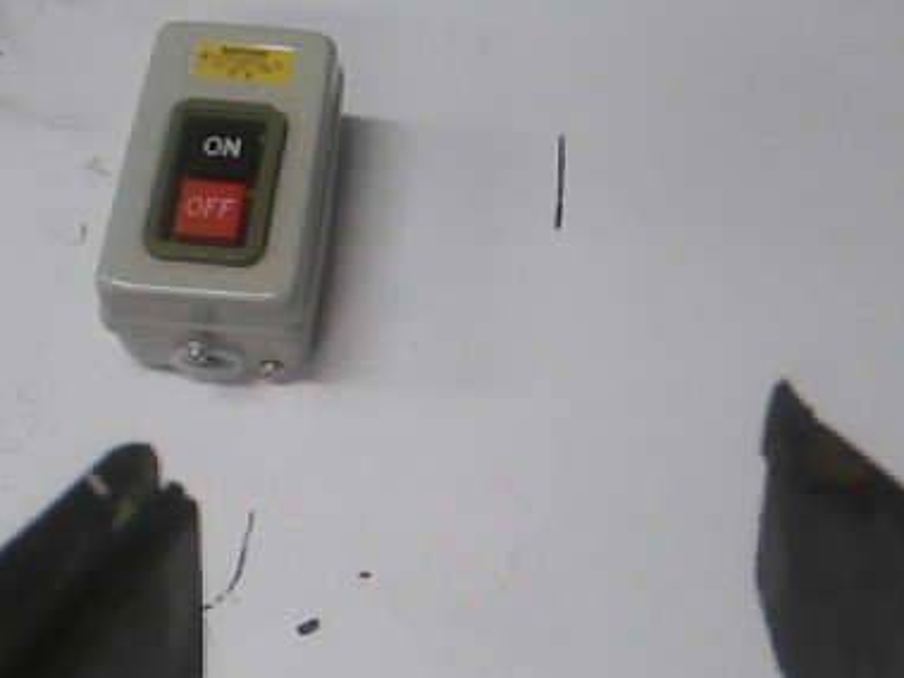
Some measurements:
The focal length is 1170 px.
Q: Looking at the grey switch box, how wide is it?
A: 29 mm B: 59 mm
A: B
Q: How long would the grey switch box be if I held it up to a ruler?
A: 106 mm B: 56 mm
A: A
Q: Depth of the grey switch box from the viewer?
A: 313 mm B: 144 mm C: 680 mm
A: A
